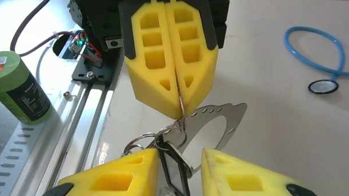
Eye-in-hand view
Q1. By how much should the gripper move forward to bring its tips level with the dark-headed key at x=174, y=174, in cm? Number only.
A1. 2.1

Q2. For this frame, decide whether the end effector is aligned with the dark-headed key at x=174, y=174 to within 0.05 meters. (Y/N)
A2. Y

